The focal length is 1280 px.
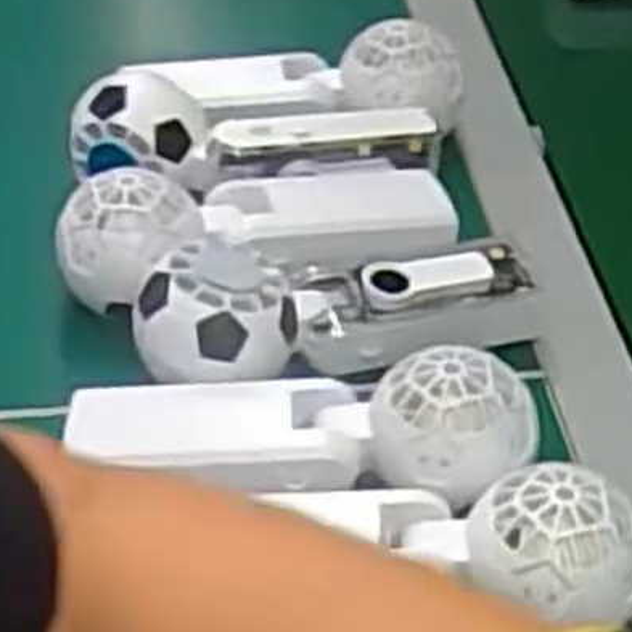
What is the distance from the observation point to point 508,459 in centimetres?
45.5

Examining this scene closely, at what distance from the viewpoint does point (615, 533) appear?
0.413 metres

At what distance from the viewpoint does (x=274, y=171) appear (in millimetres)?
583

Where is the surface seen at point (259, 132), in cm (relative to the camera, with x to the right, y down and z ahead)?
(-2.5, -8.1, 58.8)

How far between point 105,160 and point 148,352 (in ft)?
0.403

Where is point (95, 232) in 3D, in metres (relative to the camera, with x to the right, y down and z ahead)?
(-0.090, -0.033, 0.538)

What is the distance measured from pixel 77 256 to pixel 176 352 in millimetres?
76

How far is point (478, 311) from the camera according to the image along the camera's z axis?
0.533 m

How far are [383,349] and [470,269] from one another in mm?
56

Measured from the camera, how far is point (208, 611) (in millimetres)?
264

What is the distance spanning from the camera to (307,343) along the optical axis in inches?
20.68

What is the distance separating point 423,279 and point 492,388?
3.85 inches

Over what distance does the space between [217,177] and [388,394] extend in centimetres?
16.5

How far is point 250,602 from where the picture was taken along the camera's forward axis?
262 millimetres

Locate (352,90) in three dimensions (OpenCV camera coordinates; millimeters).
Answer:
(19, -112, 663)

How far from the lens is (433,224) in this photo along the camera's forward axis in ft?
1.874

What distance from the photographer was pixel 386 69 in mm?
652
